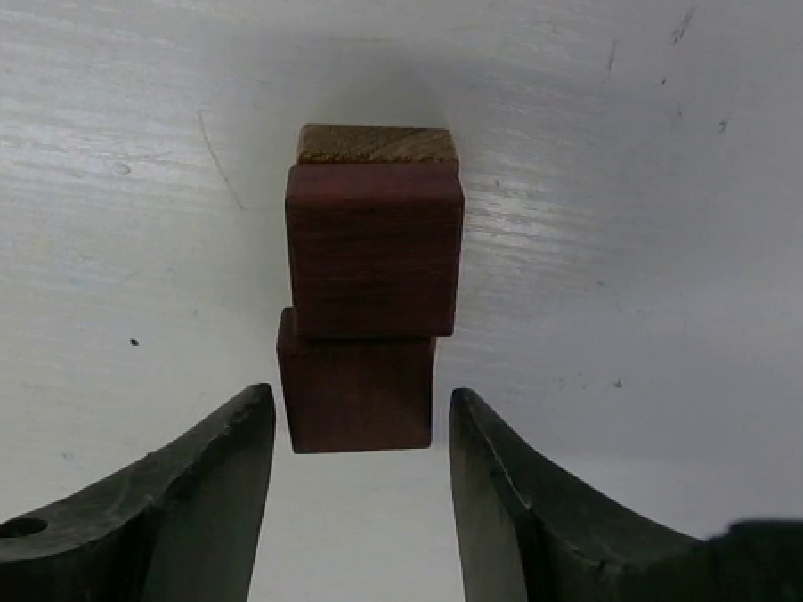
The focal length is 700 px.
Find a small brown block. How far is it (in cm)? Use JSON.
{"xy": [356, 394], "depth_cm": 14.0}
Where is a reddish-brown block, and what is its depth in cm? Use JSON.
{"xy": [376, 202], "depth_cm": 11.5}
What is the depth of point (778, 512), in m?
0.22
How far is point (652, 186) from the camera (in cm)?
14.7
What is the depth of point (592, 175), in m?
0.14
